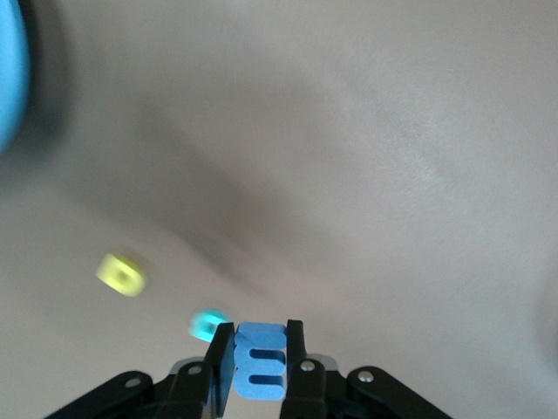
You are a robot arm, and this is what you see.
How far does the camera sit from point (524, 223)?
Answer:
approximately 22.3 centimeters
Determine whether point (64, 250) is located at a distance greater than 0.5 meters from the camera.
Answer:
no
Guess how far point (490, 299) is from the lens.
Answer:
approximately 24.1 centimeters
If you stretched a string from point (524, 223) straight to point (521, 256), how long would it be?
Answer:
approximately 2.3 centimeters
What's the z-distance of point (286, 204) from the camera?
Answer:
approximately 23.3 centimeters
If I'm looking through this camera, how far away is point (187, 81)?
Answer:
approximately 21.5 centimeters
